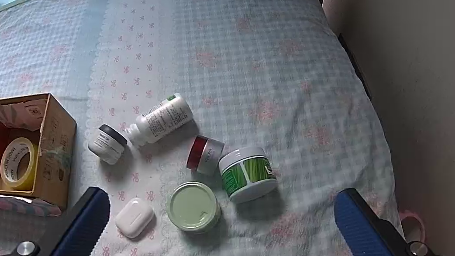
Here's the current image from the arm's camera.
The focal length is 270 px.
For moving the pale green lid to the dark-capped white jar located at <108, 144>, state the direction in the image: up or down.
a: down
b: up
=> b
With the small red-lidded jar located at <204, 155> as the fixed target, is the pale green lid moved down or up in the image?
a: up
b: down
=> a
The open cardboard box located at <56, 153> stays put; if you carried the pale green lid there, would you move it right or left across the image?
a: right
b: left
=> b
Please state how far the dark-capped white jar located at <108, 144> has to travel left/right, up/down and forward/back, in directions relative to the camera, to get to the green-labelled jar located at <249, 174>.
a: right 20.4 centimeters, down 3.1 centimeters and back 5.0 centimeters
b: left 20.4 centimeters, up 3.1 centimeters and back 5.0 centimeters
c: right 20.4 centimeters, up 3.1 centimeters and back 5.0 centimeters
d: left 20.4 centimeters, down 3.1 centimeters and back 5.0 centimeters
=> a
At a 10 centimeters opening, is the small red-lidded jar located at <204, 155> narrow enough for the gripper fingers?
a: No
b: Yes
=> b
What is the camera-frame offset (left/right, up/down, forward/back) of the pale green lid located at <194, 206> relative to the white earbud case located at <135, 217>?
a: right 8.8 centimeters, down 2.7 centimeters and back 1.4 centimeters
b: right 8.8 centimeters, up 2.7 centimeters and back 1.4 centimeters
c: left 8.8 centimeters, down 2.7 centimeters and back 1.4 centimeters
d: left 8.8 centimeters, up 2.7 centimeters and back 1.4 centimeters
=> b
The open cardboard box located at <56, 153> is the goal: which vertical direction on screen gets the white earbud case located at <135, 217> there?
a: down
b: up
=> b
